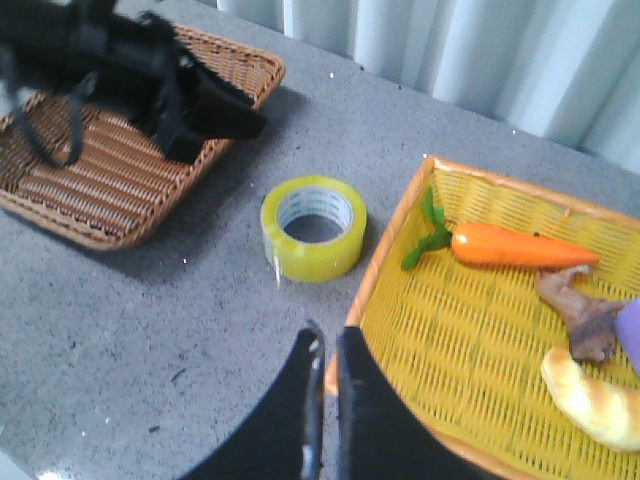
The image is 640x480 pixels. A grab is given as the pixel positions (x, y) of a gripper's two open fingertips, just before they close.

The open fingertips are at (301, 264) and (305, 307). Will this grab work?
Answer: No

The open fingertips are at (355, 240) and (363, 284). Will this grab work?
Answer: No

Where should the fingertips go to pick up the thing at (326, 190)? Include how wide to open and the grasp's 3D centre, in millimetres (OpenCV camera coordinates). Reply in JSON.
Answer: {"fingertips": [[253, 230], [290, 230]], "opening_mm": 40, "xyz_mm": [-57, 1, 530]}

